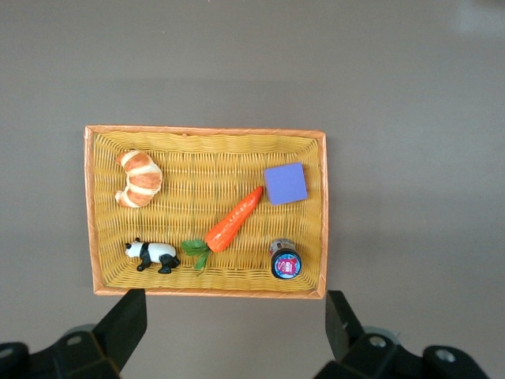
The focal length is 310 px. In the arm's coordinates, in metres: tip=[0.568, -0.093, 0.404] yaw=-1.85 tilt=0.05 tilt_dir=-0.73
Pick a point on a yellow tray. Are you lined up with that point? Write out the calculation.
Yellow tray: pixel (211, 166)
Where the gripper would land: (245, 218)
Offset right in the picture ≈ -0.061 m
Offset up in the picture ≈ 0.094 m
Picture right, in the arm's axes = (cos(yaw), sin(yaw)) = (cos(-1.85), sin(-1.85)) = (-0.276, -0.961)
Picture up, in the arm's axes = (-sin(yaw), cos(yaw)) = (0.961, -0.276)
Move = offset right · picture right + offset up · picture up = -0.061 · (-0.276, -0.961) + 0.094 · (0.961, -0.276) = (0.107, 0.033) m
Target = tip + move = (0.568, -0.093) + (0.107, 0.033) = (0.675, -0.060) m
Distance to move = √(0.107² + 0.033²) = 0.112 m
Lined up (within 0.02 m)? 0.112 ≥ 0.02, so no
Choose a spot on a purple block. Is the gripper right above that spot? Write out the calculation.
Purple block: pixel (285, 181)
Where the gripper would land: (245, 218)
Offset right in the picture ≈ 0.066 m
Offset up in the picture ≈ 0.065 m
Picture right, in the arm's axes = (cos(yaw), sin(yaw)) = (cos(-1.85), sin(-1.85)) = (-0.276, -0.961)
Picture up, in the arm's axes = (-sin(yaw), cos(yaw)) = (0.961, -0.276)
Move = offset right · picture right + offset up · picture up = 0.066 · (-0.276, -0.961) + 0.065 · (0.961, -0.276) = (0.044, -0.081) m
Target = tip + move = (0.568, -0.093) + (0.044, -0.081) = (0.612, -0.174) m
Distance to move = √(0.044² + (-0.081)²) = 0.092 m
Lined up (within 0.02 m)? 0.092 ≥ 0.02, so no
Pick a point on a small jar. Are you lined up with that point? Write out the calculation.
Small jar: pixel (286, 262)
Where the gripper would land: (245, 218)
Offset right in the picture ≈ 0.065 m
Offset up in the picture ≈ -0.065 m
Picture right, in the arm's axes = (cos(yaw), sin(yaw)) = (cos(-1.85), sin(-1.85)) = (-0.276, -0.961)
Picture up, in the arm's axes = (-sin(yaw), cos(yaw)) = (0.961, -0.276)
Move = offset right · picture right + offset up · picture up = 0.065 · (-0.276, -0.961) + (-0.065) · (0.961, -0.276) = (-0.080, -0.045) m
Target = tip + move = (0.568, -0.093) + (-0.080, -0.045) = (0.488, -0.138) m
Distance to move = √((-0.080)² + (-0.045)²) = 0.092 m
Lined up (within 0.02 m)? 0.092 ≥ 0.02, so no
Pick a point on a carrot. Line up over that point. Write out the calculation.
Carrot: pixel (222, 234)
Where the gripper would land: (245, 218)
Offset right in the picture ≈ -0.041 m
Offset up in the picture ≈ -0.026 m
Picture right, in the arm's axes = (cos(yaw), sin(yaw)) = (cos(-1.85), sin(-1.85)) = (-0.276, -0.961)
Picture up, in the arm's axes = (-sin(yaw), cos(yaw)) = (0.961, -0.276)
Move = offset right · picture right + offset up · picture up = -0.041 · (-0.276, -0.961) + (-0.026) · (0.961, -0.276) = (-0.014, 0.047) m
Target = tip + move = (0.568, -0.093) + (-0.014, 0.047) = (0.554, -0.046) m
Distance to move = √((-0.014)² + 0.047²) = 0.049 m
Already lined up (within 0.02 m)? 0.049 ≥ 0.02, so no
